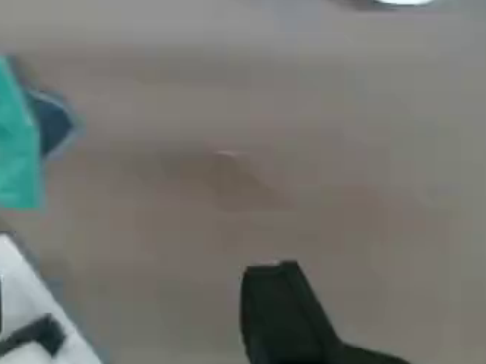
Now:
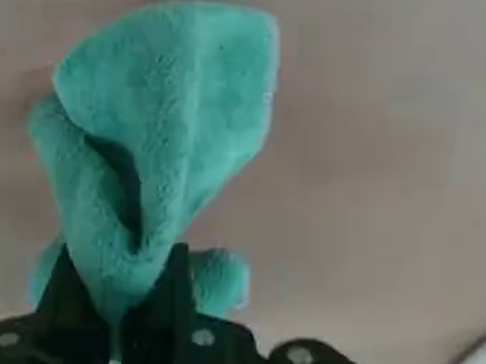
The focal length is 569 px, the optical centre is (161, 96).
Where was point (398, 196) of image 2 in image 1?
[430, 257]
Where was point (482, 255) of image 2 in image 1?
out of view
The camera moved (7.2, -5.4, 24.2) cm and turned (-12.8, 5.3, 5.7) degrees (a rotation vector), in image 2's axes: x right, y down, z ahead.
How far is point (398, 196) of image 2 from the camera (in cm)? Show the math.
In image 1: (430, 257)
Lens distortion: small
Corrected for the turn = (430, 257) rotated by (12.8, -5.3, -5.7) degrees = (368, 100)
Disparity in y = 100 - 196 = -96 px
Pixels from centre = 100 - 96 = 4 px
Depth = (focal length · move down - pixels from centre · move ahead) / disparity = (569 · (-5.4) - 4 · 24.2) / (-96) = (-3072.6 - 96.8) / (-96) = -3169.4 / (-96) = 33.0 cm
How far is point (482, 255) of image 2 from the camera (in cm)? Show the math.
In image 1: out of view, so can't triangulate
Depth by eye ≈ 36.0 cm
